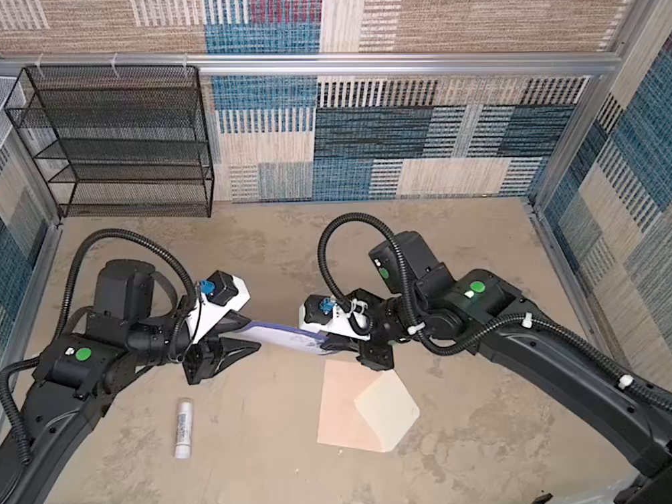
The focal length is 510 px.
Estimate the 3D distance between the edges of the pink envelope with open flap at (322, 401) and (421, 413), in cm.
17.7
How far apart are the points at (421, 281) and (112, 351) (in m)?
0.349
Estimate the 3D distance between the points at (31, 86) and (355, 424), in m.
0.864
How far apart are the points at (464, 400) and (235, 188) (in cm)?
68.6
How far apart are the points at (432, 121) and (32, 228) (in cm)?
93.6
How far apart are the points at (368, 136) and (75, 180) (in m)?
0.673
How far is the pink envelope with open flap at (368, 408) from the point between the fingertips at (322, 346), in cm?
23.8
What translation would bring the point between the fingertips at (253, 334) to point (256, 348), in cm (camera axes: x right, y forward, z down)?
0.5, -1.7, 1.6
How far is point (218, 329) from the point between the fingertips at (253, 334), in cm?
4.9
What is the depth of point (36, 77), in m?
0.946
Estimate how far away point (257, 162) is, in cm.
117.6
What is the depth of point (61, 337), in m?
0.540
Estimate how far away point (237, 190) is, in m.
1.232
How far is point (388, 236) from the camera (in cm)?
55.8
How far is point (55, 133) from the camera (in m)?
1.061
